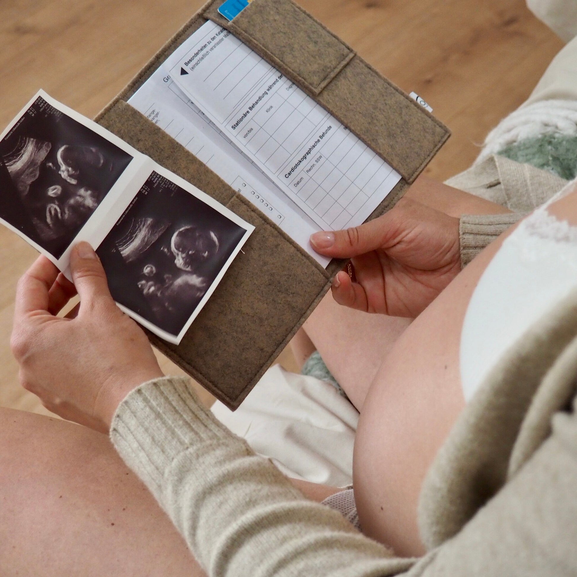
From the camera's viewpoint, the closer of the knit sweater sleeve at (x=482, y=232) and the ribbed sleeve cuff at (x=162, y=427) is the ribbed sleeve cuff.
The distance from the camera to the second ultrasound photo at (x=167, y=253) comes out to 51.3 cm.
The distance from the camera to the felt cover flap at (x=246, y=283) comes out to 52.1 cm.
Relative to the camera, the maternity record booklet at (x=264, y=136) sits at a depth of 52.9 cm.
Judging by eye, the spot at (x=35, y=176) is 49.8 cm from the camera.
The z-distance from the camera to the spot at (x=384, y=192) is 54.8 cm.
